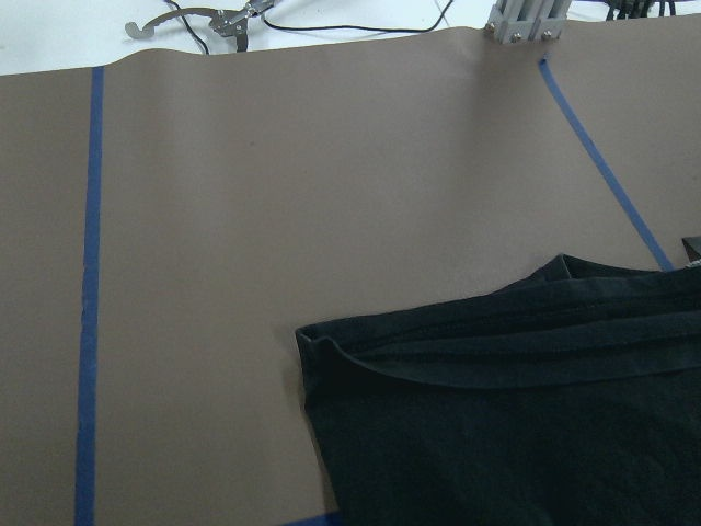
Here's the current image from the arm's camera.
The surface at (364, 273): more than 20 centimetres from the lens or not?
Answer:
Yep
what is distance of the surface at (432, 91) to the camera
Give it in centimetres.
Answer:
Approx. 45.4 centimetres
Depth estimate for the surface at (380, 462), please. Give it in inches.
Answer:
Approx. 11.3 inches
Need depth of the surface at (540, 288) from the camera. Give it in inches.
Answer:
Approx. 13.4 inches
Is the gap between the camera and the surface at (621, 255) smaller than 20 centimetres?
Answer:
Nope
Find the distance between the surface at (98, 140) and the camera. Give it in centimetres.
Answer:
Approx. 40.0 centimetres
